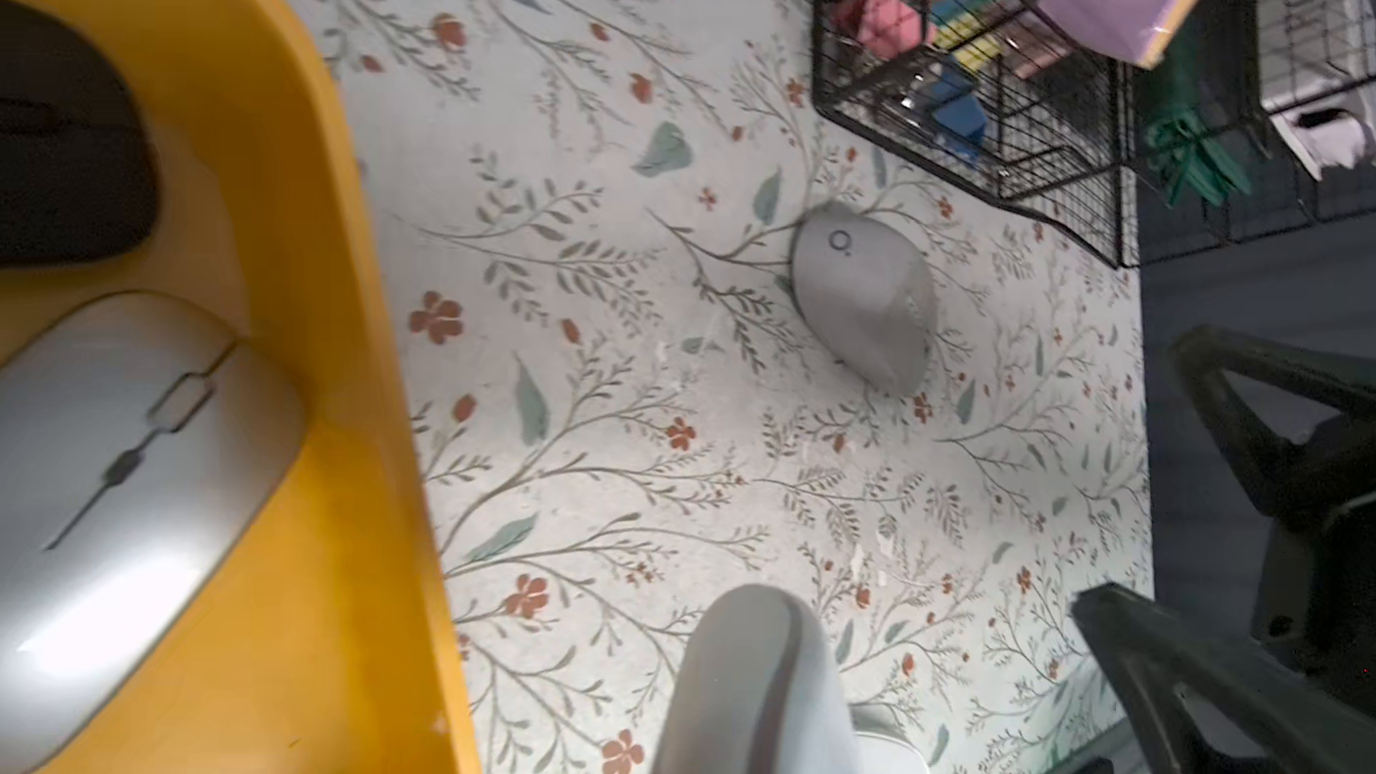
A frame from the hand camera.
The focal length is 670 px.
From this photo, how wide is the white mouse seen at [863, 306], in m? Around 0.089 meters
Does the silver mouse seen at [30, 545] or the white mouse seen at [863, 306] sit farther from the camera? The white mouse
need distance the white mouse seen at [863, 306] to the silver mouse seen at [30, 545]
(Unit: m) Around 0.290 meters
